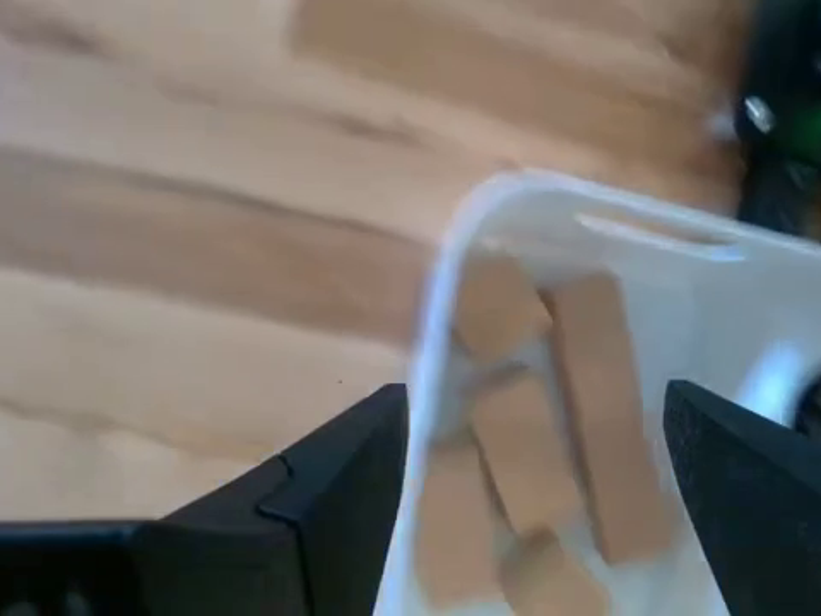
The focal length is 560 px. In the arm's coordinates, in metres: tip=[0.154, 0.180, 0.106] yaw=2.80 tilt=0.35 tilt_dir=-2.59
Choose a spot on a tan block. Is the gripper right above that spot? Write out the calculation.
Tan block: pixel (525, 456)
Spot straight below the gripper: (452, 330)
Error right in the picture ≈ 0.031 m
Error up in the picture ≈ -0.054 m
Picture right, in the arm's axes = (cos(yaw), sin(yaw)) = (cos(2.80), sin(2.80)) = (-0.942, 0.335)
Picture up, in the arm's axes = (-sin(yaw), cos(yaw)) = (-0.335, -0.942)
Move = error right * picture right + error up * picture up = 0.031 * (-0.942, 0.335) + (-0.054) * (-0.335, -0.942) = (-0.011, 0.061) m
Goal = tip + move = (0.154, 0.180) + (-0.011, 0.061) = (0.143, 0.241) m
Length of the move = sqrt((-0.011)^2 + 0.061^2) = 0.062 m
Lined up (within 0.02 m)? 0.062 >= 0.02, so no
